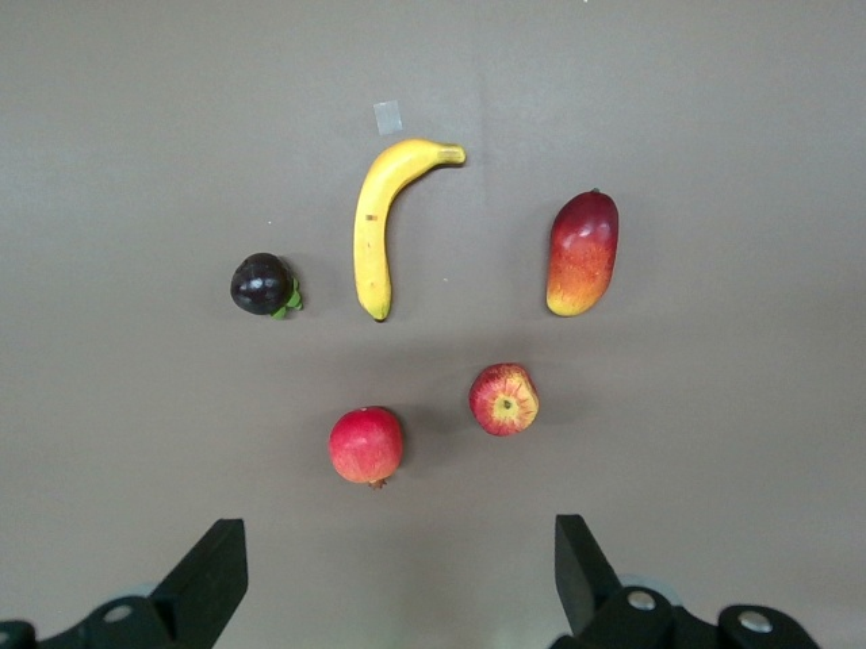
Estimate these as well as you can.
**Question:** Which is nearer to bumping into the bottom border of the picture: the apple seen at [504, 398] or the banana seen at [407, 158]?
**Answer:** The apple

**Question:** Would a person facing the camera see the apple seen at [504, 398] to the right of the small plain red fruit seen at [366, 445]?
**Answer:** No

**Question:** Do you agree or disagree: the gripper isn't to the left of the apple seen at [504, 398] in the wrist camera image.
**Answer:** Disagree

